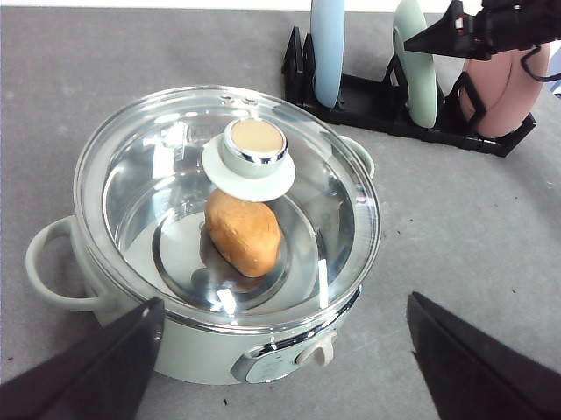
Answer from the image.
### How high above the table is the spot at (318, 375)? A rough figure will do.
about 0 inches

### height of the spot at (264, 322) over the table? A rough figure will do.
about 6 inches

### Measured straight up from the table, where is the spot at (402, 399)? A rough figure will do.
about 0 inches

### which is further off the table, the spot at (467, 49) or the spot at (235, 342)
the spot at (467, 49)

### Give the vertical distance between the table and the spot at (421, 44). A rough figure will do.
about 6 inches

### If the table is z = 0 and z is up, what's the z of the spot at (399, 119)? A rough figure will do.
about 1 inch

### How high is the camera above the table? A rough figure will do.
about 15 inches

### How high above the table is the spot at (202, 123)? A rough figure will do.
about 5 inches

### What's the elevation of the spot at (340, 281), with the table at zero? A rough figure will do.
about 5 inches

